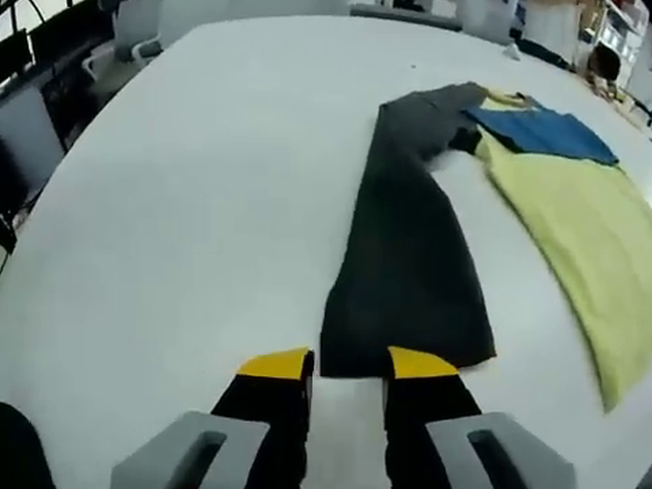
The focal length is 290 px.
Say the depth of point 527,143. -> About 25.6 centimeters.
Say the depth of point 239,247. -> About 16.4 centimeters.
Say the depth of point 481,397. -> About 11.3 centimeters.
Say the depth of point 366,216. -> About 17.3 centimeters.
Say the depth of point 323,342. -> About 13.1 centimeters.
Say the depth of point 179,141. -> About 23.1 centimeters.
